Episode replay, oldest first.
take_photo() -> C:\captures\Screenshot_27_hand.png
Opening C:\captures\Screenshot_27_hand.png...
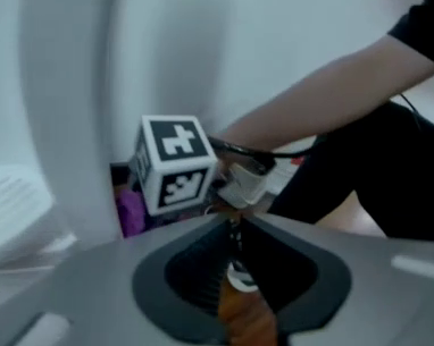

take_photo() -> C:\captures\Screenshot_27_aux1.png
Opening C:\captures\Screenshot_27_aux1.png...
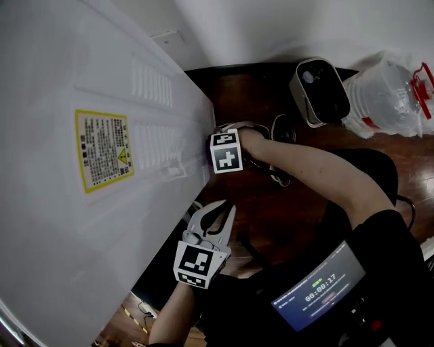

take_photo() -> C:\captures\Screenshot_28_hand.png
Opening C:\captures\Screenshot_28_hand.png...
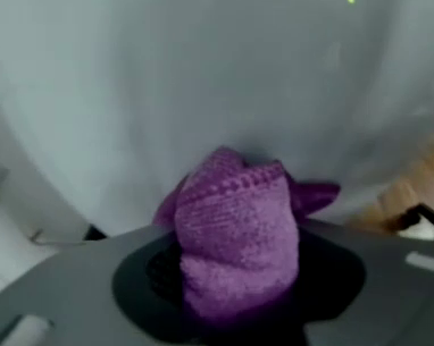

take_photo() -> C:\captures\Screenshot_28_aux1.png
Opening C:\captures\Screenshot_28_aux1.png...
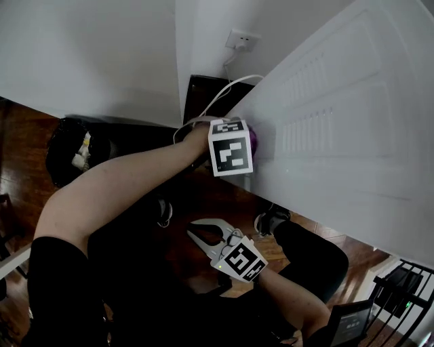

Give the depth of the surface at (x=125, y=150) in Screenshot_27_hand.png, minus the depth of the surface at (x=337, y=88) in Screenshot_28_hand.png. 16.5 in
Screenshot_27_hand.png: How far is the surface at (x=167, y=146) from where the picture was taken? ~5.3 in
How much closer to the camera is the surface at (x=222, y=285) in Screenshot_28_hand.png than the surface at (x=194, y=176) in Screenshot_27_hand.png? 2.7 in
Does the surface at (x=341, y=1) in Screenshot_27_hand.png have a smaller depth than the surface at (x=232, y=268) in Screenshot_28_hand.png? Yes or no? no
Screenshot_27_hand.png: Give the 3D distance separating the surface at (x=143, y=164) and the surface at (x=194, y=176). ~1.8 in
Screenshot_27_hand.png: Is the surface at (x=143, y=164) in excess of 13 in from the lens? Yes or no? no
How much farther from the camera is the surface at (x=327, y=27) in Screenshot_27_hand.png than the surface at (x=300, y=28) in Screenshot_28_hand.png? 17.9 in
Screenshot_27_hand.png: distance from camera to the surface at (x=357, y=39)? ~26.3 in
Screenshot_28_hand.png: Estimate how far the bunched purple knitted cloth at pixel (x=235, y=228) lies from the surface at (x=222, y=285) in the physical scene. ~1.2 in
